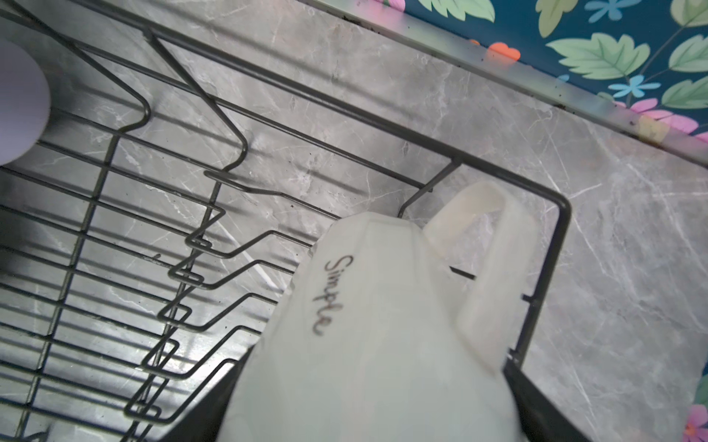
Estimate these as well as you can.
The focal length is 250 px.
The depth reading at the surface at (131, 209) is 20.1 cm.
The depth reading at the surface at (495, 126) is 23.4 cm.
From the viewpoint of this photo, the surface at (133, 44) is 20.0 cm away.
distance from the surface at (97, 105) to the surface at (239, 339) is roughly 21.0 cm
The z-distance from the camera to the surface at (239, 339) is 21.3 cm.
